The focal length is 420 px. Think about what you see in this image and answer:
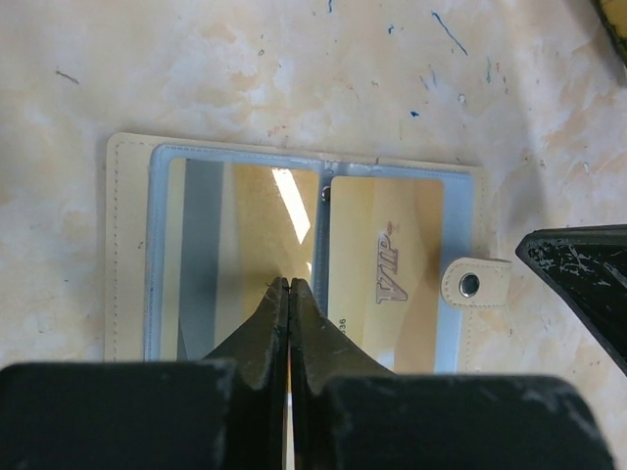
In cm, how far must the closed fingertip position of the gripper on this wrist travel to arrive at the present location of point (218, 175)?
4.8

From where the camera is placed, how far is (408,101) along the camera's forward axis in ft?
0.591

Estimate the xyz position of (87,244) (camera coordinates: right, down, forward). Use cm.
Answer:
(-7.7, 0.3, 14.0)

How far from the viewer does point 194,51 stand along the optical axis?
5.76 inches

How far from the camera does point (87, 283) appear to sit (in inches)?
5.54

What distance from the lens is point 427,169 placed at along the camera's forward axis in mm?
182

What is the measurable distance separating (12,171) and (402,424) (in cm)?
14.7

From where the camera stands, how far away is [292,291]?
0.132 m

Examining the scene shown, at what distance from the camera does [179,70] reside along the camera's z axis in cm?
14.5

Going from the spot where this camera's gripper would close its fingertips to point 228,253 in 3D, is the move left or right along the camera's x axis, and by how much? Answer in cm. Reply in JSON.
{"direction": "left", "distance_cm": 2.3}

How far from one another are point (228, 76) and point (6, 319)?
0.112 m

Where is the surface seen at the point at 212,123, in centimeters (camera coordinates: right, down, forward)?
(-3.7, -4.0, 15.1)

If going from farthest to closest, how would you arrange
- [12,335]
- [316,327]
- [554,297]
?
[554,297]
[12,335]
[316,327]

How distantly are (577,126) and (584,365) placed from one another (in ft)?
0.420

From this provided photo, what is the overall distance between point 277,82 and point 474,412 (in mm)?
148

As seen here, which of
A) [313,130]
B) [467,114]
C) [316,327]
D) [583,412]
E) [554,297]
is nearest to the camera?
[583,412]

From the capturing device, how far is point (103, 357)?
0.476ft

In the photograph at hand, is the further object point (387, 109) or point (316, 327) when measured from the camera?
point (387, 109)

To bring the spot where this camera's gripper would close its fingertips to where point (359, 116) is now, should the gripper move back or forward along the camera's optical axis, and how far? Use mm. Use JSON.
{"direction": "forward", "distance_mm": 24}

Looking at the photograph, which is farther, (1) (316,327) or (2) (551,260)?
(2) (551,260)

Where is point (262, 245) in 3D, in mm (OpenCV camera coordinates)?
(-19, 4, 157)

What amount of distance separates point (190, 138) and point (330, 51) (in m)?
0.065

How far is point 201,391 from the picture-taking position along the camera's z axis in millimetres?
32

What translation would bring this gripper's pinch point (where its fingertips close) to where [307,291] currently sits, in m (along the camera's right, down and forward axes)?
(0.006, -0.002, -0.018)

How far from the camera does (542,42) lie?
0.669ft

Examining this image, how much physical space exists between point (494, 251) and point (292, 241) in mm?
104
